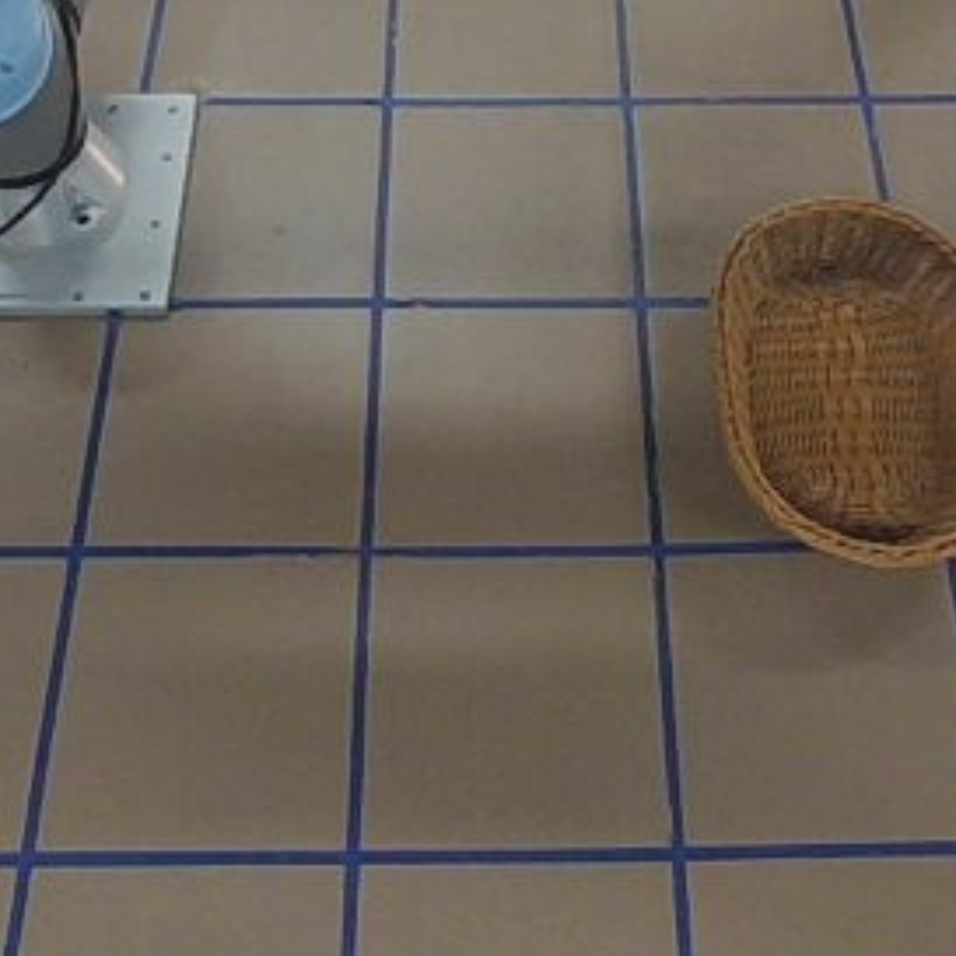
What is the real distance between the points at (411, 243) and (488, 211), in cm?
8.0
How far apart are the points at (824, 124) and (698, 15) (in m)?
0.188
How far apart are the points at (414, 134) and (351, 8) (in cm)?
18.6
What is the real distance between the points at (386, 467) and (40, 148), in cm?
40.2
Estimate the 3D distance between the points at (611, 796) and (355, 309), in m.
0.484
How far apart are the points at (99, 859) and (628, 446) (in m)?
0.527
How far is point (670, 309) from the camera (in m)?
1.176
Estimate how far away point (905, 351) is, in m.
1.135
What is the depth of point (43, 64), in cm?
104.5
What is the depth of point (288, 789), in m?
0.973
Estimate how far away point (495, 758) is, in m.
0.982
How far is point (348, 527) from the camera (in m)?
1.078
